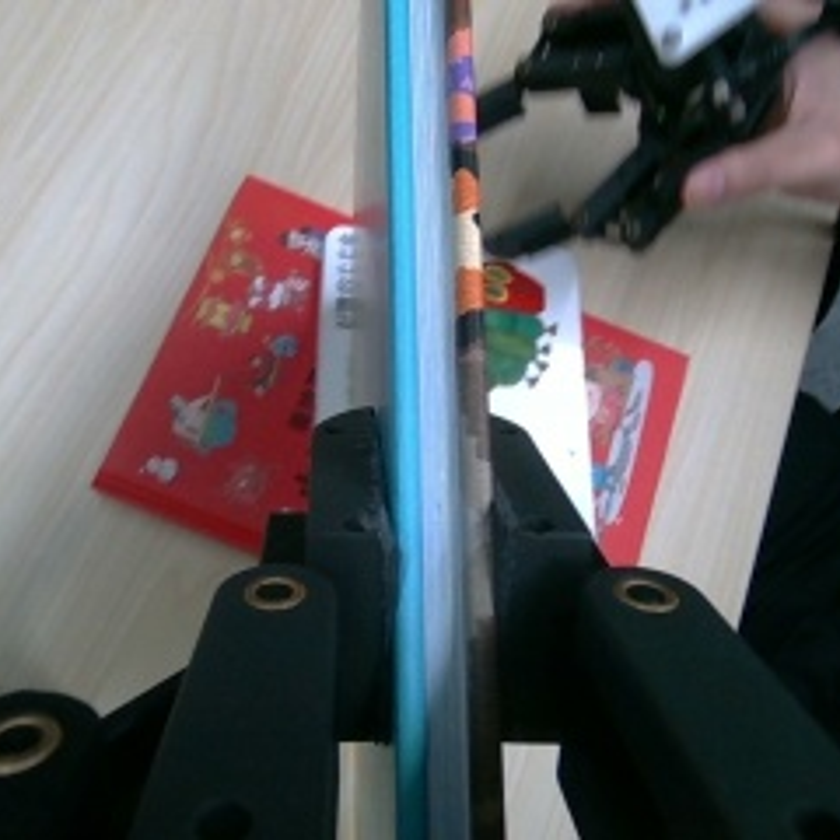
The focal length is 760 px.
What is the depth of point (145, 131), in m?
0.40
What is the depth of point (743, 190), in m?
0.31
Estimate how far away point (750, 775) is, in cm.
4.9
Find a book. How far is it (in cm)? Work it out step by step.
Pixel: (208, 449)
Edges: (184, 524), (339, 214)
Size in pixels = sqrt((339 - 184)^2 + (524 - 214)^2) = 347 px
Real size ≈ 17.2 cm
Depth = focal length * real size / size in pixels = 760 * 17.2 / 347 = 37.7 cm
